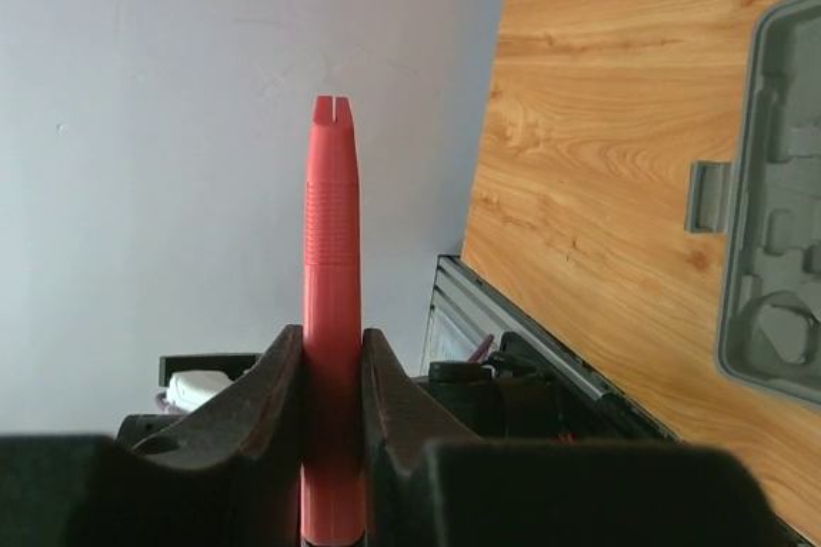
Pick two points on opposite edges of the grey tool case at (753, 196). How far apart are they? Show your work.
Real size ≈ 18.8 cm
Opposite edges: (753, 36), (753, 384)
Size in the image = 384 - 36 = 348 px
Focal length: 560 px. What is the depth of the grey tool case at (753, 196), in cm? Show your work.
Depth = focal length * real size / size in the image = 560 * 18.8 / 348 = 30.3 cm
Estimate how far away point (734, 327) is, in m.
0.311
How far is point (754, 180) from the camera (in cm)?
30.2
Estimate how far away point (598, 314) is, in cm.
44.8
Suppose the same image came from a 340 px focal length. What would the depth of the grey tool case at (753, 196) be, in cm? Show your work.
Depth = focal length * real size / size in the image = 340 * 18.8 / 348 = 18.4 cm
